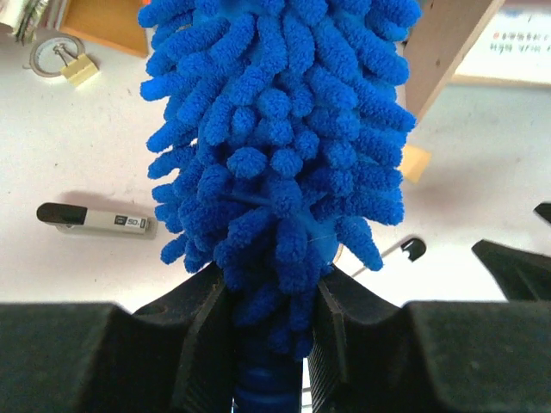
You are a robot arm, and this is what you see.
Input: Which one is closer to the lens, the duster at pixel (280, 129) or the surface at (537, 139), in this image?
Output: The duster at pixel (280, 129).
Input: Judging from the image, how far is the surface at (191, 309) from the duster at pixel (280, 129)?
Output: 0.052 meters.
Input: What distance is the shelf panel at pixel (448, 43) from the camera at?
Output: 0.403 meters.
